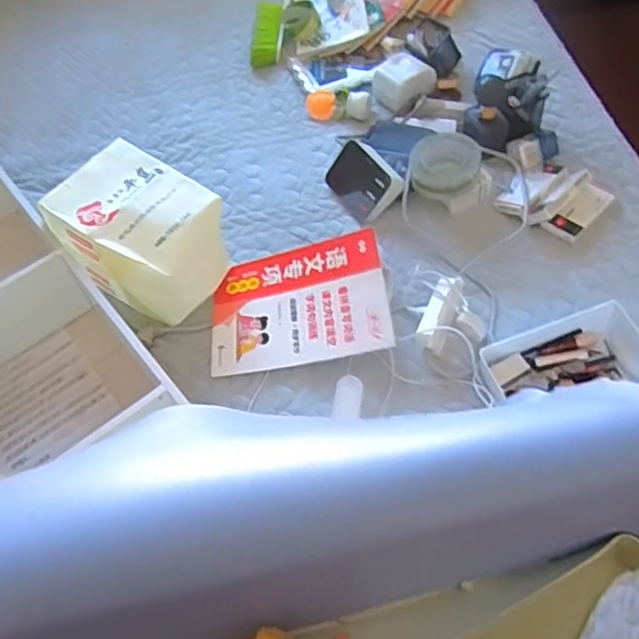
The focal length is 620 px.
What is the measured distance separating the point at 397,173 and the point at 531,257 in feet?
0.925

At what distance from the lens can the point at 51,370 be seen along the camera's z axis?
3.256ft

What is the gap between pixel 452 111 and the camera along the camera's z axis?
1199mm

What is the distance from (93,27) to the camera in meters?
1.463

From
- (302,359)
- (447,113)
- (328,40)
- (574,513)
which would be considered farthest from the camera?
(328,40)

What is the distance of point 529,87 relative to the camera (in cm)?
108.3

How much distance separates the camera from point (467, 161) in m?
1.040

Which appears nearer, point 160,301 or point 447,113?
point 160,301

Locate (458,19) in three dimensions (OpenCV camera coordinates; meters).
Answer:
(0.314, -0.678, 1.378)

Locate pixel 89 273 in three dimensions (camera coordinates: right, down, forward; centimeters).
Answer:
(-36.4, -7.3, 97.8)

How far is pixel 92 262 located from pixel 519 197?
2.346 ft

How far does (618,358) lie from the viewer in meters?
0.909

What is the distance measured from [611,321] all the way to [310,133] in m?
0.674

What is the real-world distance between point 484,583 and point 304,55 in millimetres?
1200

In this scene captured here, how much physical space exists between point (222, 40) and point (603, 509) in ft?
4.413

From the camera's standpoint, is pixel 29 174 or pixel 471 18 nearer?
pixel 29 174

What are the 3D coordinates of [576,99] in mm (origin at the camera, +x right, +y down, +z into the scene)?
(502, -431, 1194)

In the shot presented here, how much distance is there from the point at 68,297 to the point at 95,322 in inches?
2.30

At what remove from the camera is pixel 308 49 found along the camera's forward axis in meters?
1.353

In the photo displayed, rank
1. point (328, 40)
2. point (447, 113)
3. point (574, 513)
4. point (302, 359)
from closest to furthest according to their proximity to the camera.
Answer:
point (574, 513)
point (302, 359)
point (447, 113)
point (328, 40)

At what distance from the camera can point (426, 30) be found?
1.225 metres

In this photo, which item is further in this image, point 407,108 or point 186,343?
point 407,108

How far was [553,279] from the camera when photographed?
39.15 inches
